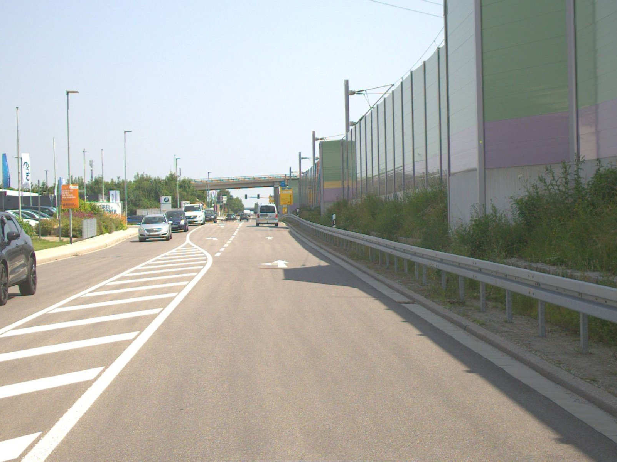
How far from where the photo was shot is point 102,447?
862 cm

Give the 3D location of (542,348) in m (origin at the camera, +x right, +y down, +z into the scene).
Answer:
(2.49, 1.24, 14.08)

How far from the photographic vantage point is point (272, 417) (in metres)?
9.66

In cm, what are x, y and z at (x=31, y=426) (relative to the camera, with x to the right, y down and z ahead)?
(-195, 137, 930)

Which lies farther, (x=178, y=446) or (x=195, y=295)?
(x=195, y=295)

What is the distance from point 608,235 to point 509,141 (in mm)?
7857

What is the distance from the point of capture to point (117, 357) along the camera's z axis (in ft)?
44.6

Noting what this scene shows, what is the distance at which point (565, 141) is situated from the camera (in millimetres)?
26562

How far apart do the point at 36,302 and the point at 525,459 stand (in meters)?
15.8

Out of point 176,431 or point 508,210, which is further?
point 508,210

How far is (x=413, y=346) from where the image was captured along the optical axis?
588 inches

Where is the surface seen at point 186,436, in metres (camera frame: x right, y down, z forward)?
(-0.82, 1.38, 8.89)

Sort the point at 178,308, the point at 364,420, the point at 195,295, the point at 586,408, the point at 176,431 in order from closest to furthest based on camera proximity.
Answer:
the point at 176,431 < the point at 364,420 < the point at 586,408 < the point at 178,308 < the point at 195,295

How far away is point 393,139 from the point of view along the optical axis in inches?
2631

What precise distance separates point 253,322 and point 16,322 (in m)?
3.52

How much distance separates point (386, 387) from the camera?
11.4 meters

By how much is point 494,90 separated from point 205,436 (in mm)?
20835

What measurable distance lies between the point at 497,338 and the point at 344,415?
229 inches

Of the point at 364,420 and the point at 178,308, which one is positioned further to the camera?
the point at 178,308

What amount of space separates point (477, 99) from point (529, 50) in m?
3.47

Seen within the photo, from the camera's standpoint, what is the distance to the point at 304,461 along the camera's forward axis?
8024 millimetres

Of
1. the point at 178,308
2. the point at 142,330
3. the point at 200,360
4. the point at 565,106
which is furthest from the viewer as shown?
the point at 565,106

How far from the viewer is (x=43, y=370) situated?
12634 mm
